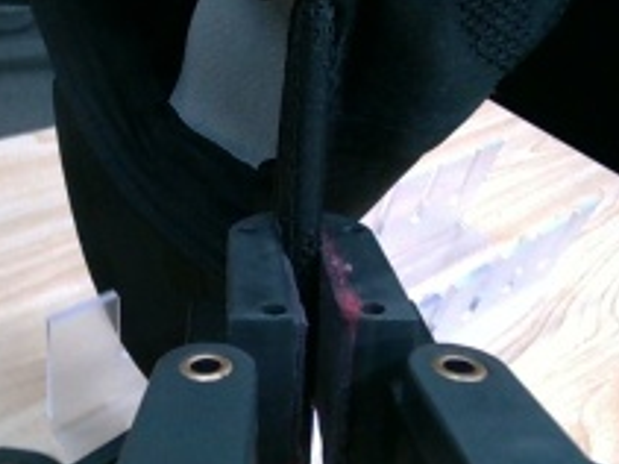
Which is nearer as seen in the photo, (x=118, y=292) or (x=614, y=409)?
(x=118, y=292)

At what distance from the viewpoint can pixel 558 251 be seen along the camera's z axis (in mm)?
478

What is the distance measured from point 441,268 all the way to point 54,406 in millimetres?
267

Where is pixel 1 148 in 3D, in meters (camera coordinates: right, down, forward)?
(-0.196, -0.053, 0.385)

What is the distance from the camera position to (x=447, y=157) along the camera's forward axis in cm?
55.7

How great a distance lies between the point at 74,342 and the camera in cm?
22.1

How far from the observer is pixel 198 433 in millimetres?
61

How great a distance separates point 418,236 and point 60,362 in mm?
284

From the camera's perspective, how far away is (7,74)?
1629 mm

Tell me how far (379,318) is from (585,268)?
1.465 ft

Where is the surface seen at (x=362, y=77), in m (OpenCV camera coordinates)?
(0.008, -0.023, 0.098)

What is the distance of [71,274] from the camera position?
1.056 ft

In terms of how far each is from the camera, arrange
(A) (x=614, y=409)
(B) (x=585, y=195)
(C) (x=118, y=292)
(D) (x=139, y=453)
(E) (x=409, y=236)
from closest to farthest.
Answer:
(D) (x=139, y=453), (C) (x=118, y=292), (A) (x=614, y=409), (E) (x=409, y=236), (B) (x=585, y=195)

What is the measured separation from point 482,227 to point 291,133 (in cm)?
41.5

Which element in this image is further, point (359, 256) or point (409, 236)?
point (409, 236)

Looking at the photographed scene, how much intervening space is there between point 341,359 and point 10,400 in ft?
0.729

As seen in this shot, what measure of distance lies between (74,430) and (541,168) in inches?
19.00

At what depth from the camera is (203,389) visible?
0.067 metres

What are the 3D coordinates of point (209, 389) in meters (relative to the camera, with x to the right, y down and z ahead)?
(-0.011, 0.017, 0.068)

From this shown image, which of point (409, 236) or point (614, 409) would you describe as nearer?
point (614, 409)

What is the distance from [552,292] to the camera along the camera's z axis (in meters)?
0.449

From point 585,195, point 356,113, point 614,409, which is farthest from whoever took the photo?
point 585,195

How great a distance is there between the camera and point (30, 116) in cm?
152.0
